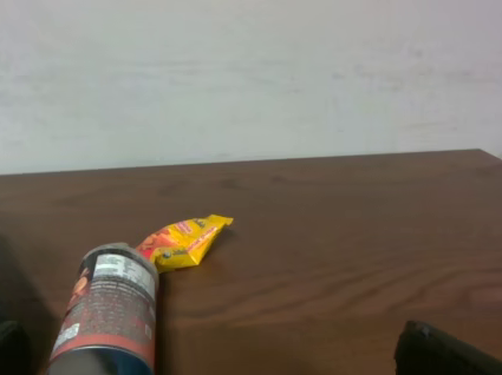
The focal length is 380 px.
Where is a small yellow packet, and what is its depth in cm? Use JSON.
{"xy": [176, 247], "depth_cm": 37.5}
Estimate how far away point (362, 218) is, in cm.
46.4
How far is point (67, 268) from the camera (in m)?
0.389
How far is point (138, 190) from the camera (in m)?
0.534
